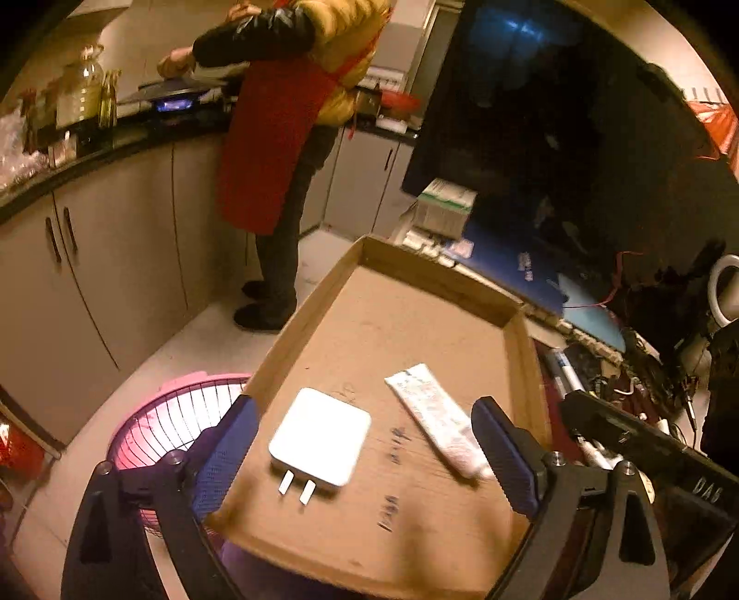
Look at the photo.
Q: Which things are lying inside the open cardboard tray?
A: A white charger and a whitish tube
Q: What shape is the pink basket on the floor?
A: It is round with an open top.
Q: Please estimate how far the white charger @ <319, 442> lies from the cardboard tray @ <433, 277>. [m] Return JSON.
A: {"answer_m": 0.228}
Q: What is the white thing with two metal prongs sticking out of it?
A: A plug-in charger
